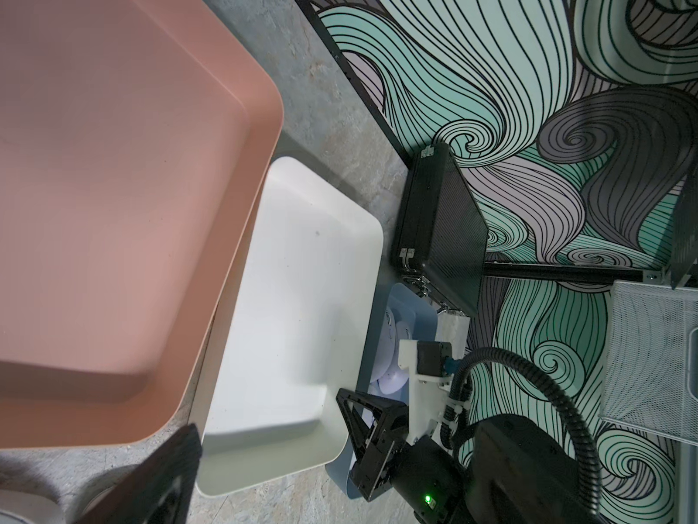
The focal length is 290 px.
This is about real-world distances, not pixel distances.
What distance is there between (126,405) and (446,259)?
44.7 centimetres

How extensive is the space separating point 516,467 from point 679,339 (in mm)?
815

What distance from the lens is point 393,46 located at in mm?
378

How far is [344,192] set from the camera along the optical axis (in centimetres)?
38.5

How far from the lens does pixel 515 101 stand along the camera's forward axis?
41.3cm

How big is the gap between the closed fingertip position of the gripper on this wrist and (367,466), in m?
0.22

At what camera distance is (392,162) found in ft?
1.54

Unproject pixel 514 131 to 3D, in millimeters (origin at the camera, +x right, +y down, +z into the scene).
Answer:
(250, -184, 458)

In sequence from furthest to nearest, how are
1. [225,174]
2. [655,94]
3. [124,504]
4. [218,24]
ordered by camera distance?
[655,94] → [225,174] → [218,24] → [124,504]

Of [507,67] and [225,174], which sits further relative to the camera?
[507,67]

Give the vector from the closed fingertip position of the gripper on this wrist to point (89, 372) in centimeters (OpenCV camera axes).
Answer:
(-17.0, 1.7, 9.3)

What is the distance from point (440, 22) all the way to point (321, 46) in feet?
0.45

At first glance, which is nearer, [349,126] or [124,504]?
[124,504]

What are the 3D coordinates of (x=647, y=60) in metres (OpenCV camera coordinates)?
(0.319, -0.202, 0.332)

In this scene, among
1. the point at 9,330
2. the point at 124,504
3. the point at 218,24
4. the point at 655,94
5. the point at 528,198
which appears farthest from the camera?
the point at 528,198

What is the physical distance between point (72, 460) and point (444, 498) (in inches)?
10.89

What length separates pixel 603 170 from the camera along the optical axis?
1.577ft

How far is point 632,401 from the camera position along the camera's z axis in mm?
616

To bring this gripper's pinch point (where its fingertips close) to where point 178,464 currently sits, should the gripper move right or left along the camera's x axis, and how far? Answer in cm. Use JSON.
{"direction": "left", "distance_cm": 4.3}

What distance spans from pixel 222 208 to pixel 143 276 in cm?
7.7

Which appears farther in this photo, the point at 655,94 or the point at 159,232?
the point at 655,94

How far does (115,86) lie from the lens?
192mm

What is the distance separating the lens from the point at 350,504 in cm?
42.5

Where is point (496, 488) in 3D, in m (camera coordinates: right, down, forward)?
(0.040, 0.058, 0.081)

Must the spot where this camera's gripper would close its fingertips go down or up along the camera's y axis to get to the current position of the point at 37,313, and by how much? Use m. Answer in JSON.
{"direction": "up", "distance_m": 0.023}

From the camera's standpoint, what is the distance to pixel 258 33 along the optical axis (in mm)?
278

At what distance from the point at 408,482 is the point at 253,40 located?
0.41 metres
